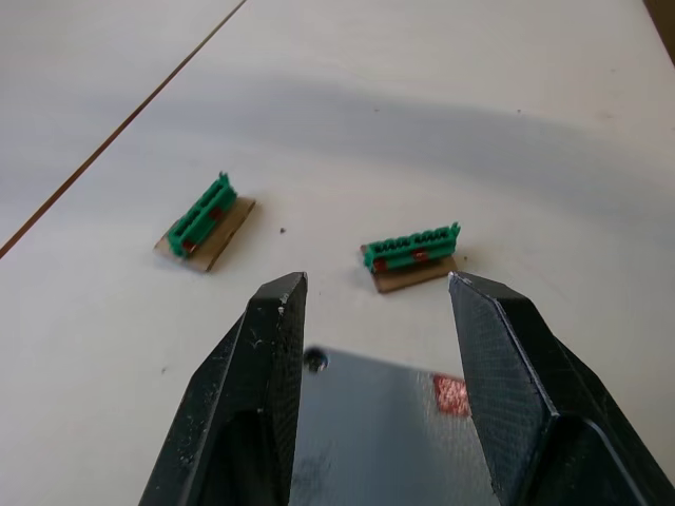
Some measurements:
Question: camera to the spot at 341,300 distance pls
Reply in plain English.
Answer: The z-distance from the camera to the spot at 341,300 is 7.7 in.

Question: The spot at 181,407: more than 2 in from the lens or not? Write 1 for yes and 0 for no.
Answer: 1

Question: Are the camera and the spot at 503,431 more than 1.3 in apart? Write 1 for yes and 0 for no.
Answer: 1

Question: Depth estimate for the spot at 407,278, please. Reply in plain English.
Answer: Seen from the camera, the spot at 407,278 lies at a depth of 7.9 in.

Question: Nearer to camera: the spot at 234,359, or the spot at 314,198? Reply in plain English.
Answer: In the depth comparison of the spot at 234,359 and the spot at 314,198, the closer one is the spot at 234,359.

Question: How far from the camera would you say the spot at 432,438 is? Reply in plain English.
Answer: The camera's distance to the spot at 432,438 comes out to 4.3 in.

